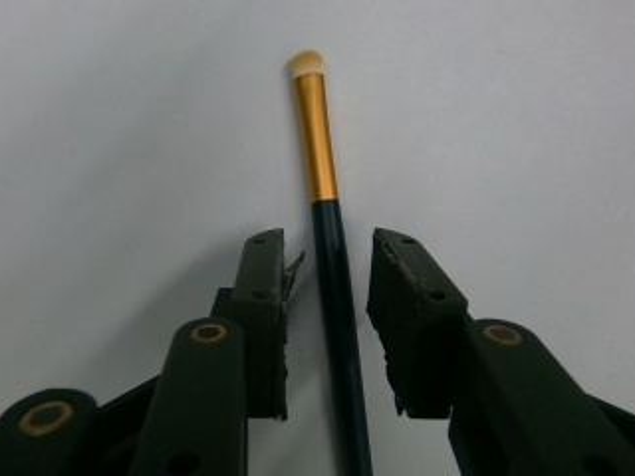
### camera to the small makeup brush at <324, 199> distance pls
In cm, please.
11.5 cm.

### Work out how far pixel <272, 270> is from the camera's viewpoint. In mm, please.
80 mm.

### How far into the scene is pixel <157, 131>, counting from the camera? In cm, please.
11.5 cm.

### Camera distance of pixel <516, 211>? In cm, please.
13.2 cm.

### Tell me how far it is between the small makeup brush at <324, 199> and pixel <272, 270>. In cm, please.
4.0 cm.

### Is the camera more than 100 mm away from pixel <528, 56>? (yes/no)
Yes.

